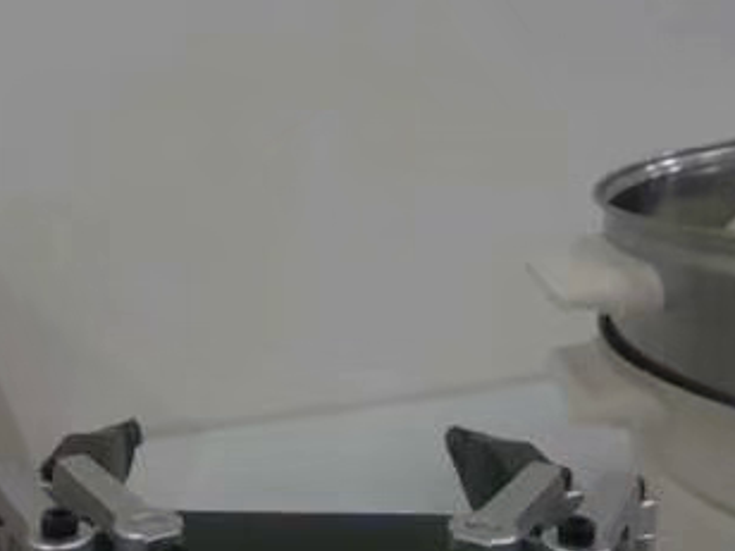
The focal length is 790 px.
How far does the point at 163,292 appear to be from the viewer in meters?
0.69

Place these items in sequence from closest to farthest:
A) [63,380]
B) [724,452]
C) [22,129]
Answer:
[724,452], [22,129], [63,380]

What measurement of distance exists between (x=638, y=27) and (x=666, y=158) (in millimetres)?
237

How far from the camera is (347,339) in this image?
0.72 m

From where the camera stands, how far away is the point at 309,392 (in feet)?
2.40

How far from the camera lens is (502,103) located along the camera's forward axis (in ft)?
2.24

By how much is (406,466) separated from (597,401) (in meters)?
0.25

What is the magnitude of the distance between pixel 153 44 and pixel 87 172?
0.12 m

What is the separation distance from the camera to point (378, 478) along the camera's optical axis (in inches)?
24.30

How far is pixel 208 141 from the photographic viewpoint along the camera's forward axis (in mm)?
662

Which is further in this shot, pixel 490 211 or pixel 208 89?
pixel 490 211

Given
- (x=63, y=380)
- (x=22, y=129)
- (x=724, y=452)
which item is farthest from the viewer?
(x=63, y=380)

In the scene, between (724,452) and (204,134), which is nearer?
(724,452)

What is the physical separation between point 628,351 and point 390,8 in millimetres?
370

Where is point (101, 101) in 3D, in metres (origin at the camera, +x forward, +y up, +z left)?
(0.643, 0.149, 0.227)

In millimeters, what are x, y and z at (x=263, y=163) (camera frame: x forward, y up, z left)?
(673, 97, 91)

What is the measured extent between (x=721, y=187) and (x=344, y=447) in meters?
0.35

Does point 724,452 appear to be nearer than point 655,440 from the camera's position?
Yes

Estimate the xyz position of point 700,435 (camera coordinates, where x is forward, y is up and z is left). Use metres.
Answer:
(0.376, -0.071, -0.147)

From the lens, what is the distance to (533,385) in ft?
2.41

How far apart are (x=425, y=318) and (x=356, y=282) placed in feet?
0.23

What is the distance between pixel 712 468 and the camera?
1.246ft

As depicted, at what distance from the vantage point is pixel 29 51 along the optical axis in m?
0.62
